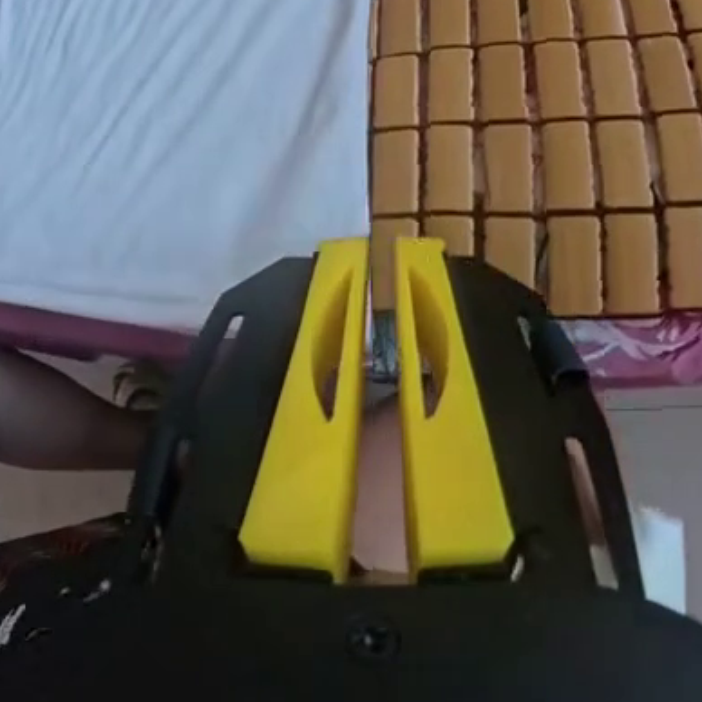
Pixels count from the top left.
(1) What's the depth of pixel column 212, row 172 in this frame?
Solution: It's 223 mm away.
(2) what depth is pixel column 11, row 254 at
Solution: 279 mm or so.
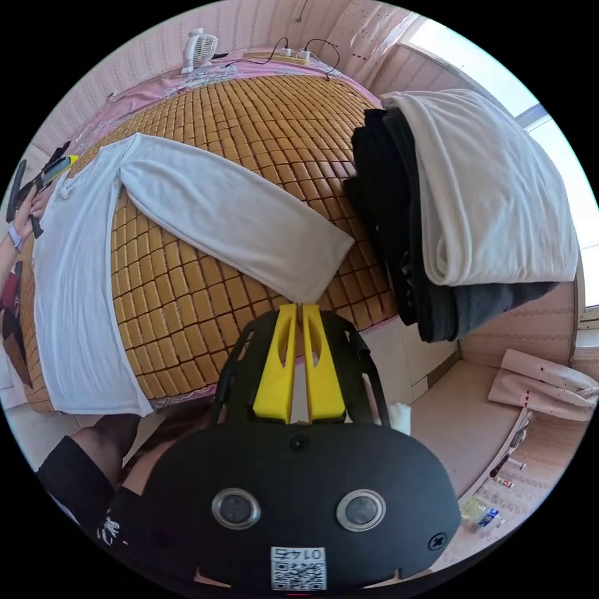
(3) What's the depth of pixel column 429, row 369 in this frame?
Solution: It's 852 mm away.
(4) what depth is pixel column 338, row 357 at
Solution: 78 mm or so.
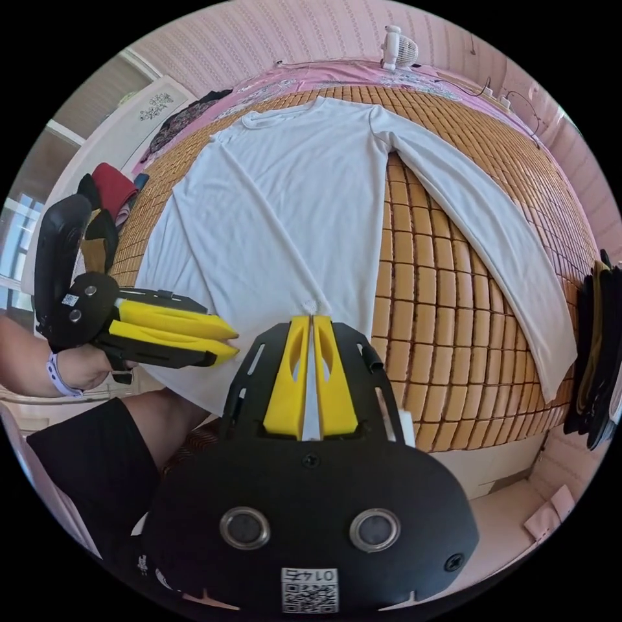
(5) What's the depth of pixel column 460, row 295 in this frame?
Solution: It's 140 mm away.
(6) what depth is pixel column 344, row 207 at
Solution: 178 mm or so.
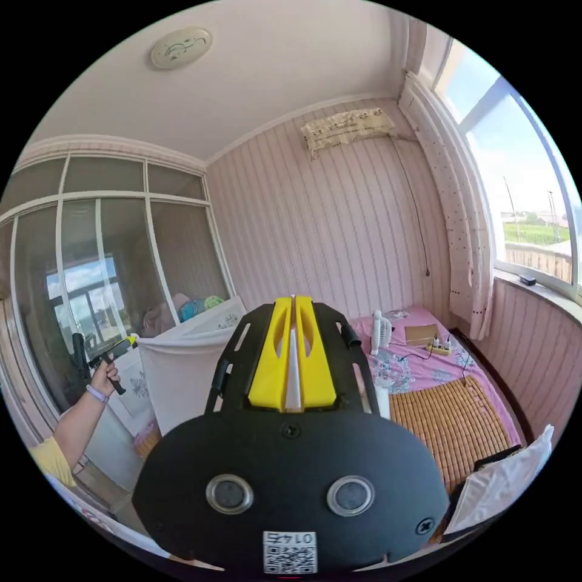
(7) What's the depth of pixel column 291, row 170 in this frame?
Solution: It's 1541 mm away.
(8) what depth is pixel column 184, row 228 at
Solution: 1673 mm or so.
